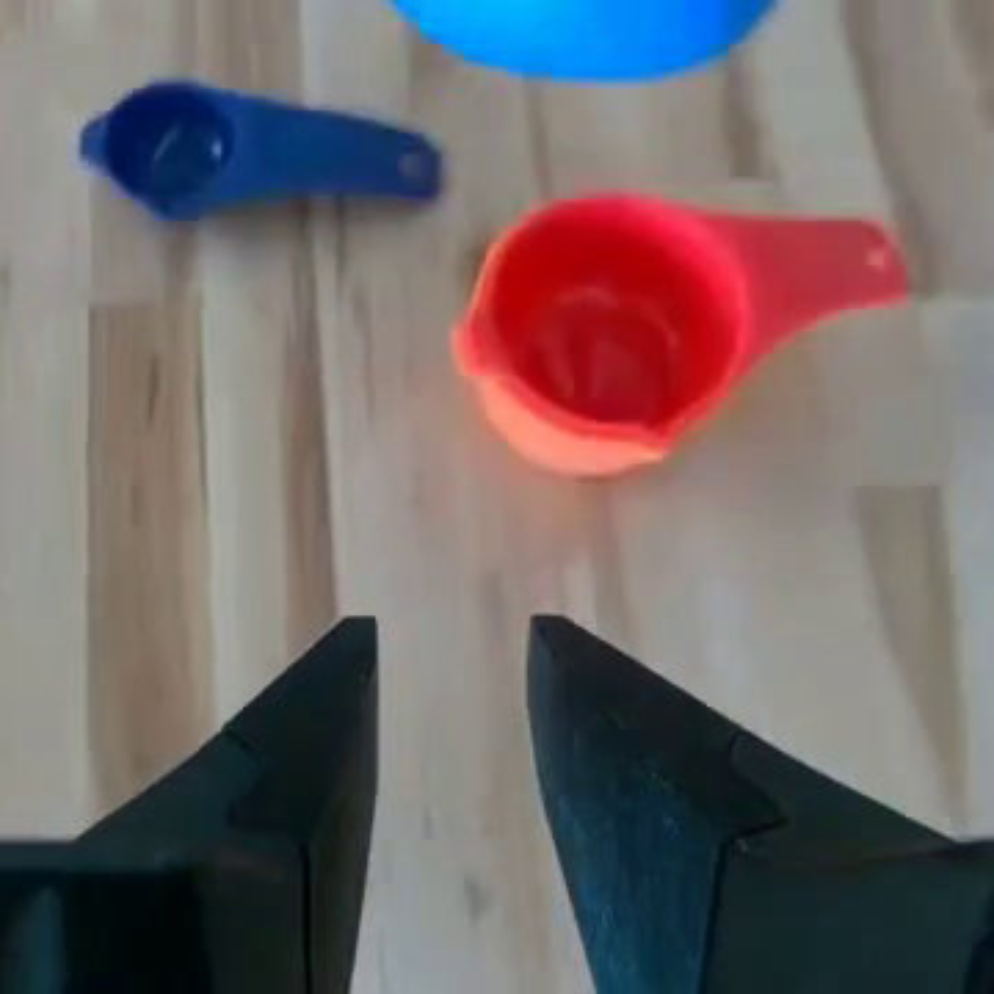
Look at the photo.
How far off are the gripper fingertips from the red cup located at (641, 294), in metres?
~0.233 metres.
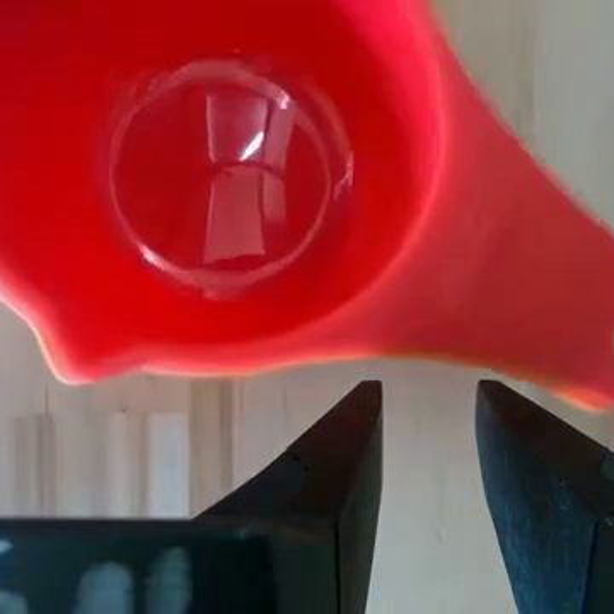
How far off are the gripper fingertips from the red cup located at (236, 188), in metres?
~0.067 metres.
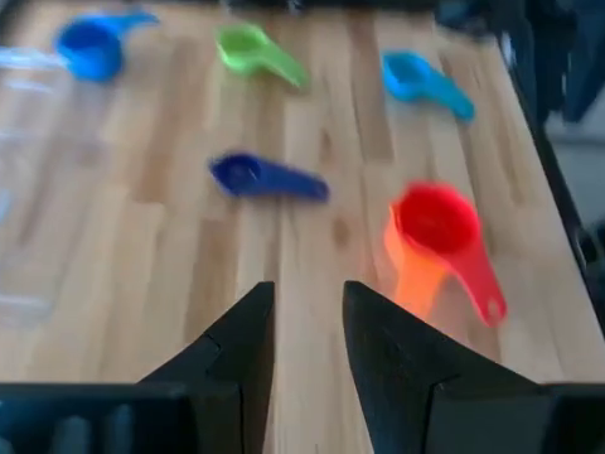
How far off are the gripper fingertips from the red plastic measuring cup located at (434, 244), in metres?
~0.307 metres.
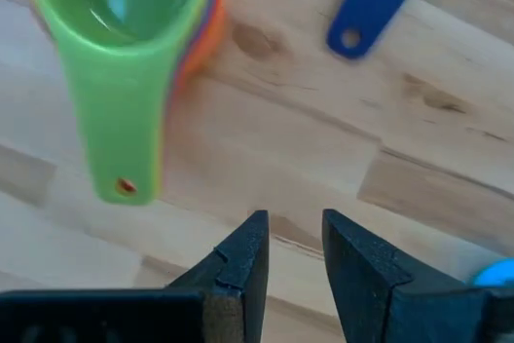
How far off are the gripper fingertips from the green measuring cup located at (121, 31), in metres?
~0.116 metres.
